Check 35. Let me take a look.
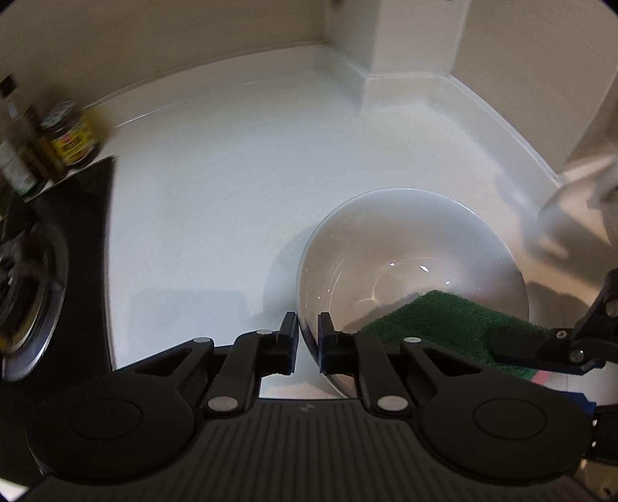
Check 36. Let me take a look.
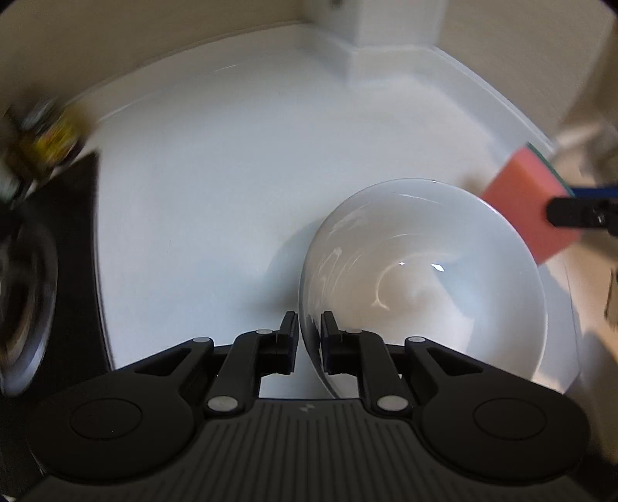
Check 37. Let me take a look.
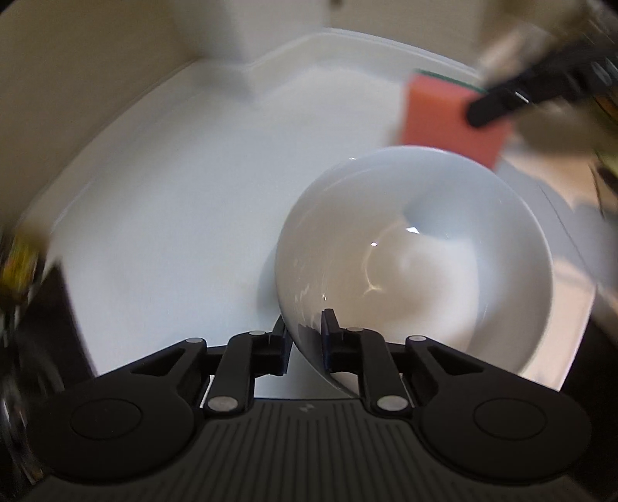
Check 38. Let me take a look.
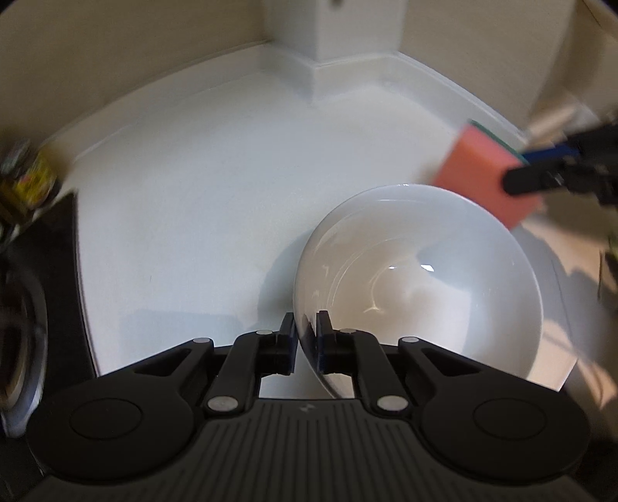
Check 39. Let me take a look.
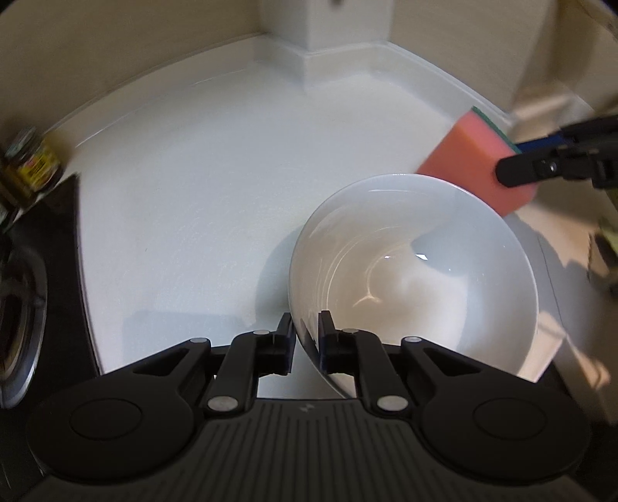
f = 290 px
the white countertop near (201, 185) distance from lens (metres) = 0.289
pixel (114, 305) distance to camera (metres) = 0.224
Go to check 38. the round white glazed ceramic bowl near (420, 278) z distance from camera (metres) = 0.197
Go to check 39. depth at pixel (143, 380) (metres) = 0.064
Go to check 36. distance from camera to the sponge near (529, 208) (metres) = 0.155
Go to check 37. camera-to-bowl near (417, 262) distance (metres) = 0.196
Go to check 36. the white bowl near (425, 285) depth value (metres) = 0.195
